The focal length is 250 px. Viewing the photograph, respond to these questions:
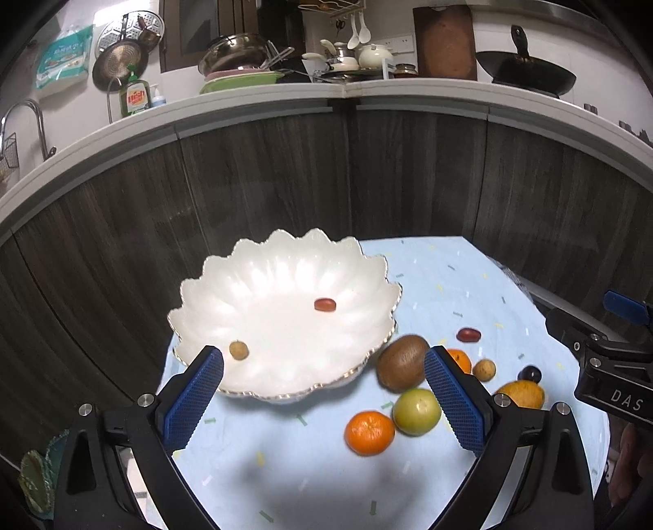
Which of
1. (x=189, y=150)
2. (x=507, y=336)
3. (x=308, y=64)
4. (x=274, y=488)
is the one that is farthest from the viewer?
(x=308, y=64)

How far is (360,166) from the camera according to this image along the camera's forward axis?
2.145 feet

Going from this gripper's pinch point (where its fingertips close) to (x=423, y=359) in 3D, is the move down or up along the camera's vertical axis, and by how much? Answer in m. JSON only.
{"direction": "down", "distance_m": 0.048}

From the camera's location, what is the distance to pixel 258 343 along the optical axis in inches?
12.19

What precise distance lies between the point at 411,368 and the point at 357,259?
0.184 meters

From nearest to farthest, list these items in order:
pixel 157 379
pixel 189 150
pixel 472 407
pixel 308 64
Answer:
pixel 472 407 → pixel 189 150 → pixel 157 379 → pixel 308 64

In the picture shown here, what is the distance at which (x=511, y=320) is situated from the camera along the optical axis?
0.967 ft

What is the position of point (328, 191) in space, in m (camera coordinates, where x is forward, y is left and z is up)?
(0.674, -0.014, 0.243)

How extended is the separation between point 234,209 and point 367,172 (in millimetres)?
370

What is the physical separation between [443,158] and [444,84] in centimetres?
17.0

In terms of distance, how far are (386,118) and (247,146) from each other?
335mm

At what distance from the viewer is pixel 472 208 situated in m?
0.465

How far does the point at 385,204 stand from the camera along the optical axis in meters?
0.654

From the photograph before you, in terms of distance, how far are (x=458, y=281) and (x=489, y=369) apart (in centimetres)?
18.8

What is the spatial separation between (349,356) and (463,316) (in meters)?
0.183

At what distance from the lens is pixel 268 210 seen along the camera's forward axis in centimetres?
57.5

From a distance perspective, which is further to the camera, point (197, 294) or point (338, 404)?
point (197, 294)

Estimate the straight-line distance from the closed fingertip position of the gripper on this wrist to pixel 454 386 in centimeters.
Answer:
7.2

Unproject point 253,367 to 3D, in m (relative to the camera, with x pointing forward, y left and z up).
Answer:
(0.278, 0.083, -0.106)

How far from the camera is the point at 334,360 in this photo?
0.278 m

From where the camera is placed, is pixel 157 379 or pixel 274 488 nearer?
pixel 274 488

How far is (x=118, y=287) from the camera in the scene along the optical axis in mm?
389

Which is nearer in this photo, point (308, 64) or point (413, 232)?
point (413, 232)

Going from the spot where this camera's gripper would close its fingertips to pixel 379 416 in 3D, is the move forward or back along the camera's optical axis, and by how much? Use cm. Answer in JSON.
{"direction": "forward", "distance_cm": 7.1}

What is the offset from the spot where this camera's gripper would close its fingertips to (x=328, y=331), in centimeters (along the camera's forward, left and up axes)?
(18.9, -0.6, -3.5)

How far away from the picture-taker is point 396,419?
20.4 cm

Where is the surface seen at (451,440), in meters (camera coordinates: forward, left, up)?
(0.190, -0.128, -0.163)
